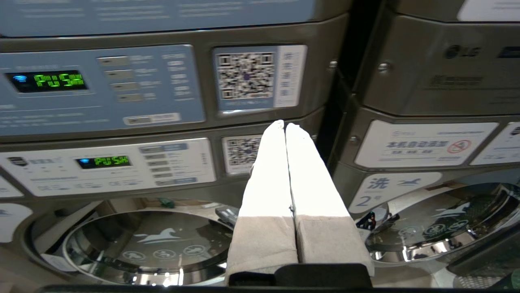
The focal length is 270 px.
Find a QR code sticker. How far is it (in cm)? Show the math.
Pixel: (244, 68)
Opposite edges: (218, 76), (273, 74)
Size in the image = sqrt((273 - 218)**2 + (76 - 74)**2) = 55 px
Actual size ~ 6.3 cm
Depth = focal length * actual size / size in the image = 270 * 6.3 / 55 = 30.9 cm
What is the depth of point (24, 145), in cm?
34.1
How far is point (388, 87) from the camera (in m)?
0.35
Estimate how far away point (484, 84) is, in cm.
34.2
